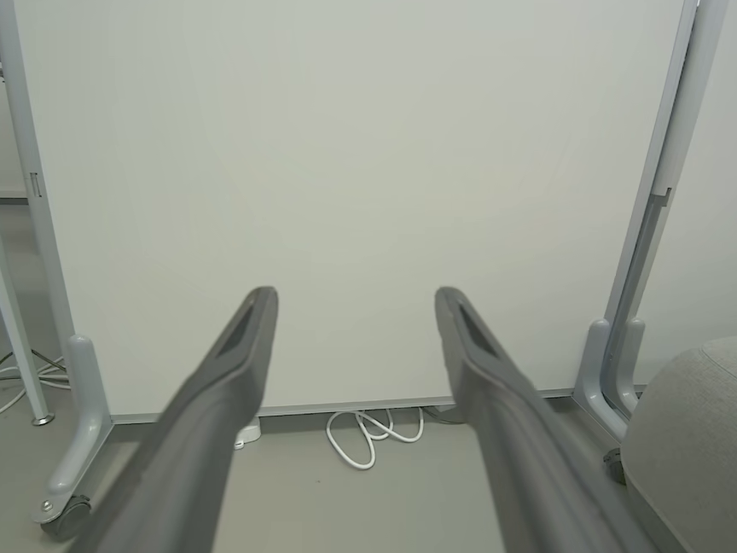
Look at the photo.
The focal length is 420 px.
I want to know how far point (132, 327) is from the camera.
Approx. 70.2 centimetres
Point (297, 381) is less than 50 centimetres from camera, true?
Nope
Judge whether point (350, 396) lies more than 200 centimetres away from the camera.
Nope
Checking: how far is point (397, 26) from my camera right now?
Approx. 58.5 centimetres
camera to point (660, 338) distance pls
Approx. 86.7 centimetres
